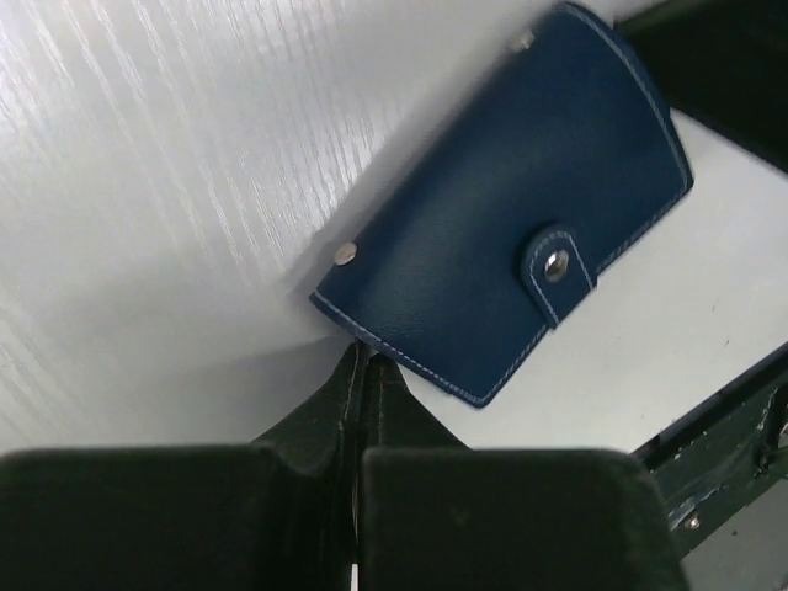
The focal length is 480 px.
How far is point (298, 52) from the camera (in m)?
0.111
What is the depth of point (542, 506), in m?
0.031
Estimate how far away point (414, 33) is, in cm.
12.1
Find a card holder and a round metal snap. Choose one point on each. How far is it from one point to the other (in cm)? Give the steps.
Card holder: at (562, 163), depth ≈ 12.8 cm
Round metal snap: at (557, 265), depth ≈ 13.7 cm
Difference across the image ≈ 2.7 cm
Depth difference = 13.7 − 12.8 = 0.9 cm
Total distance = √(difference across the image² + depth difference²) = √(2.7² + 0.9²) = 2.8 cm
